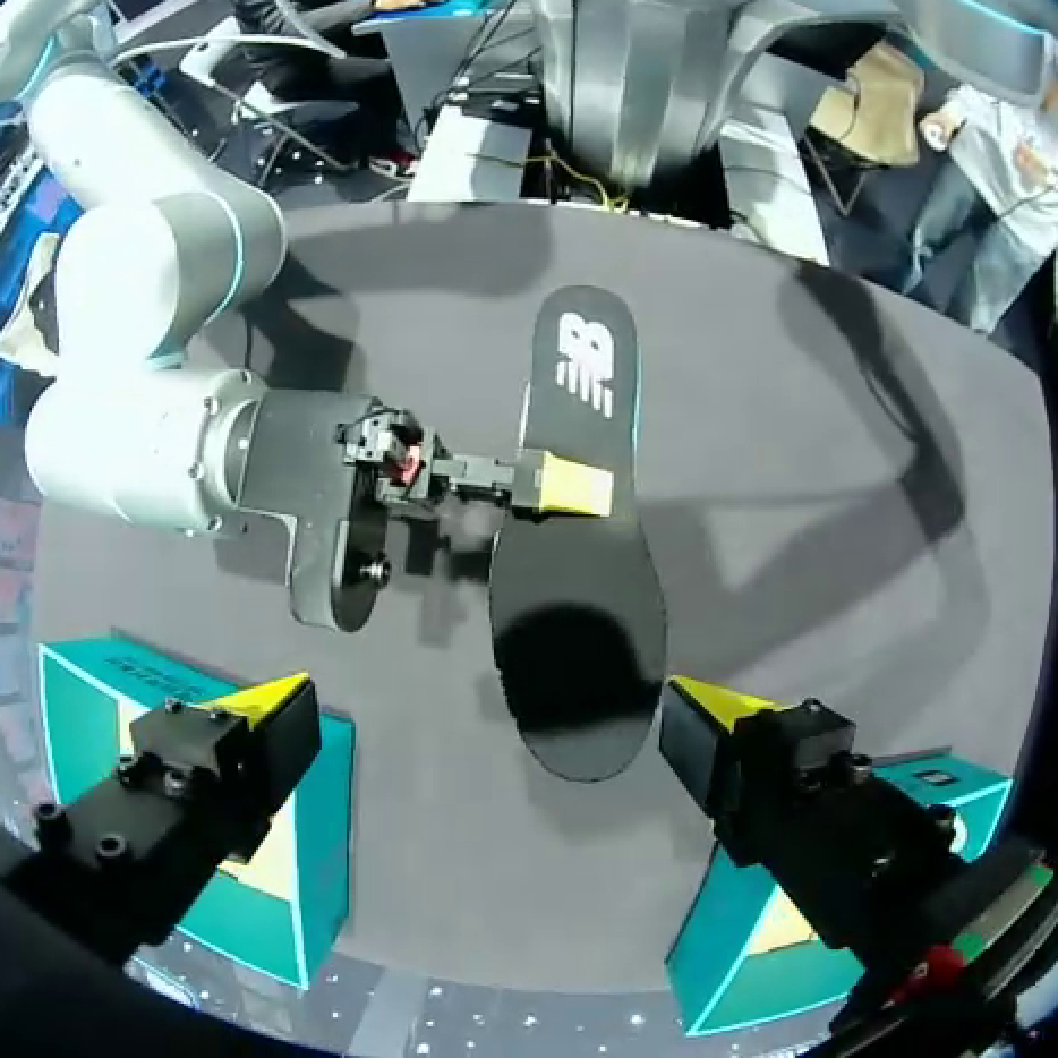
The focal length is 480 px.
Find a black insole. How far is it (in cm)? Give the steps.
Location: (576, 603)
Opposite edges: (496, 542), (640, 528)
Size in the image = √((640 - 496)² + (542 - 528)²) = 145 px
Physical size ≈ 7.1 cm
Distance from the camera = focal length · physical size / size in the image = 480 · 7.1 / 145 = 23.5 cm
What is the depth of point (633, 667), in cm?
22.0
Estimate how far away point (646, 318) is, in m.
0.47
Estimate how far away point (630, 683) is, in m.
0.22
